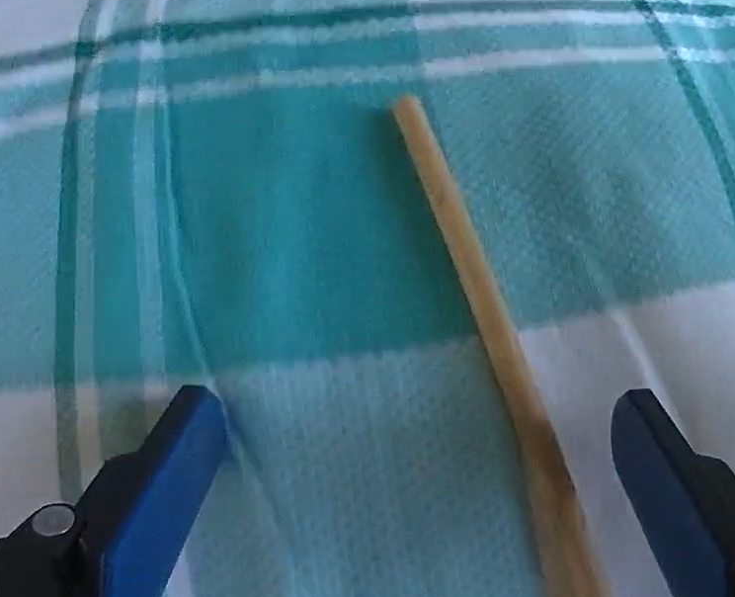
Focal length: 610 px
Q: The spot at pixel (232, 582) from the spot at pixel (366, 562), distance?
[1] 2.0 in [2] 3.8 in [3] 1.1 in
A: [3] 1.1 in
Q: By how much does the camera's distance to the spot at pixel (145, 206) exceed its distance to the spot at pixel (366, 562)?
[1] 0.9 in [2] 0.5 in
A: [1] 0.9 in
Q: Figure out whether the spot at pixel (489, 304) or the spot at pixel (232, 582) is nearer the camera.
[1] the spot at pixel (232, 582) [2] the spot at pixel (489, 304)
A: [1] the spot at pixel (232, 582)
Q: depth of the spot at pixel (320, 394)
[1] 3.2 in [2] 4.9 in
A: [2] 4.9 in
